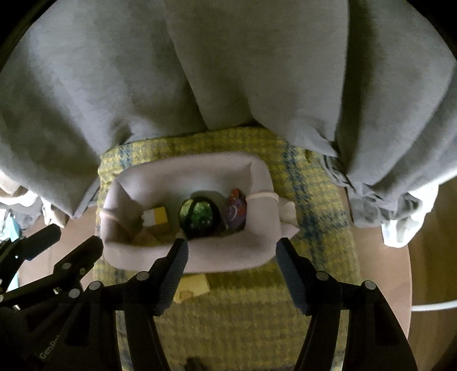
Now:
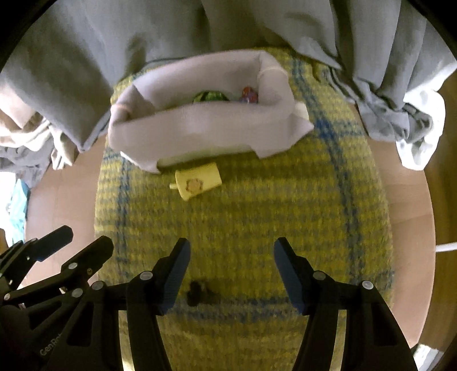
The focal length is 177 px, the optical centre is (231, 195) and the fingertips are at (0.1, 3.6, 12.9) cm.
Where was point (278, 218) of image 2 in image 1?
[259, 317]
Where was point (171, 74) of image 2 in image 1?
[159, 174]
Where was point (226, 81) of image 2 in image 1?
[215, 184]
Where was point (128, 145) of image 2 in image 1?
[122, 265]
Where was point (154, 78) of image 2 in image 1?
[141, 178]
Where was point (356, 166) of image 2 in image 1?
[336, 262]
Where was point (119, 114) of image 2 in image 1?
[110, 226]
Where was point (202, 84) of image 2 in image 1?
[191, 184]
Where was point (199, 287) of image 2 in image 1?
[194, 363]
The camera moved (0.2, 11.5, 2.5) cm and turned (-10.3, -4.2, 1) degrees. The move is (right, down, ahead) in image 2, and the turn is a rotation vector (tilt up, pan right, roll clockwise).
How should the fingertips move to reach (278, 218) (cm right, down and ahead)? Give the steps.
Same point in image 1: (259, 317)
Lens distortion: too large to triangulate
Estimated depth ≈ 22.5 cm
Right of the camera ≈ 6.2 cm
Down from the camera ≈ 3.1 cm
From the fingertips = (right, down, depth) − fingertips = (6.2, 3.1, 22.5) − (0.1, 3.6, 12.9) = (6.1, -0.5, 9.6) cm
Between the fingers? no
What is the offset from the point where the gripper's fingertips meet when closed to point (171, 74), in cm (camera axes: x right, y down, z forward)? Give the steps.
Same point in image 1: (159, 174)
Lens distortion: too large to triangulate
Estimated depth ≈ 21.1 cm
Right of the camera ≈ -9.1 cm
Down from the camera ≈ -18.3 cm
From the fingertips = (right, down, depth) − fingertips = (-9.1, -18.3, 21.1) − (0.1, 3.6, 12.9) = (-9.2, -21.9, 8.2) cm
Between the fingers? no
